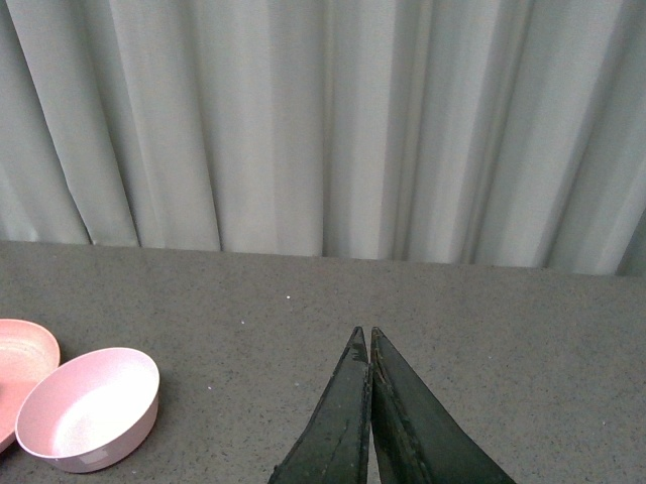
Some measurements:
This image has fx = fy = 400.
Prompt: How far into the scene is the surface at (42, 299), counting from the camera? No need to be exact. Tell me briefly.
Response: 0.57 m from the camera.

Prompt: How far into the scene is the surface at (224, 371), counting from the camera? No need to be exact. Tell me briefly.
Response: 0.46 m from the camera.

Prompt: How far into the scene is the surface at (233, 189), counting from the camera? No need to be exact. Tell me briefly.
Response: 0.64 m from the camera.

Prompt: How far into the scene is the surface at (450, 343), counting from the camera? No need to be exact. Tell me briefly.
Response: 0.50 m from the camera.

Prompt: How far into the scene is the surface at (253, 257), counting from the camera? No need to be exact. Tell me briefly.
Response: 0.67 m from the camera.

